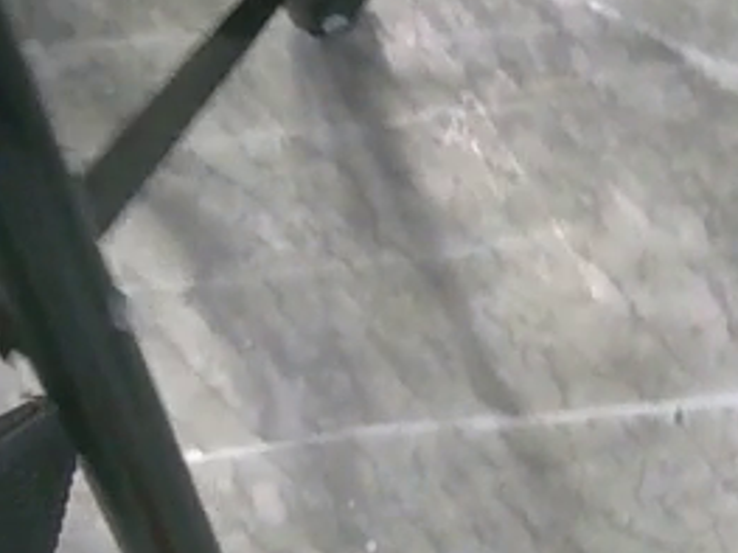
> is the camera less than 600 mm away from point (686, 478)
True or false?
True.
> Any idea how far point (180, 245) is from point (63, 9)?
Approx. 72 mm.
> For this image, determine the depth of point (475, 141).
Approx. 290 mm.
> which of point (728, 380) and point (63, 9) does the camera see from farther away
Point (63, 9).
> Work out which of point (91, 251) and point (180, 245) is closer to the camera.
Point (91, 251).
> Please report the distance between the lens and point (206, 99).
Approx. 299 mm.
